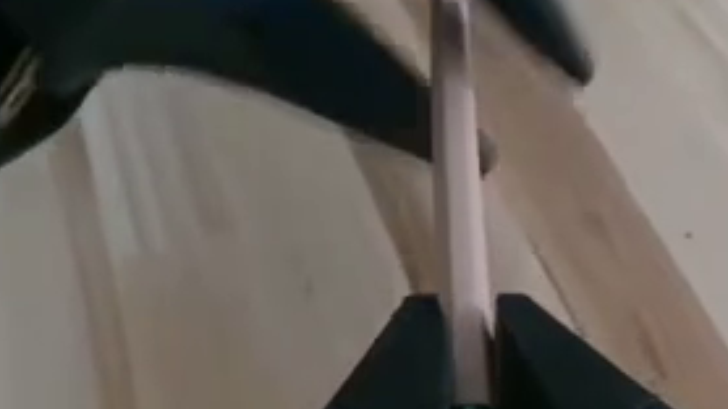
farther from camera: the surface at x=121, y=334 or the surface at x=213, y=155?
the surface at x=213, y=155
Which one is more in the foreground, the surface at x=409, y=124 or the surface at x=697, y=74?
the surface at x=409, y=124
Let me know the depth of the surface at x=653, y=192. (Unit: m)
approx. 0.29 m
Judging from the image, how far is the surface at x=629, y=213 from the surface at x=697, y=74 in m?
approx. 0.08 m
